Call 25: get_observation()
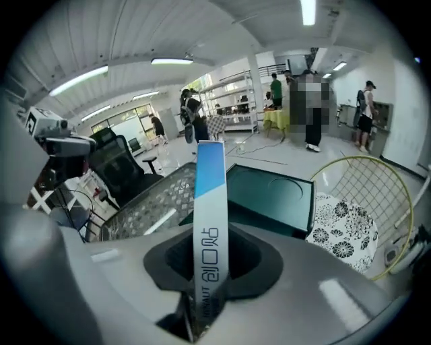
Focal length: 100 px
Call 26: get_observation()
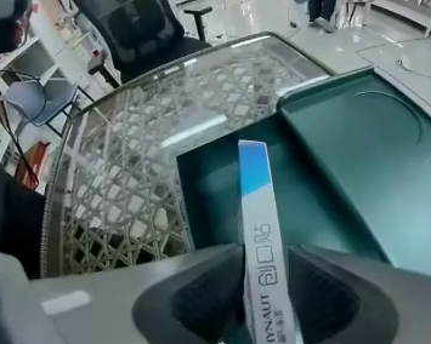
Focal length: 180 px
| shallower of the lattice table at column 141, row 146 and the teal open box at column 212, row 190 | The teal open box |
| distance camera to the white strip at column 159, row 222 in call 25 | 0.3 metres |
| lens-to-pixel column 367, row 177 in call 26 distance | 0.1 metres |
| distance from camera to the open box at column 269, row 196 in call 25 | 0.2 metres |
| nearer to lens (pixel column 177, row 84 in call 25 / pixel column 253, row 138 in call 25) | Pixel column 253, row 138 in call 25 |
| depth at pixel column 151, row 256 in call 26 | 0.2 metres |
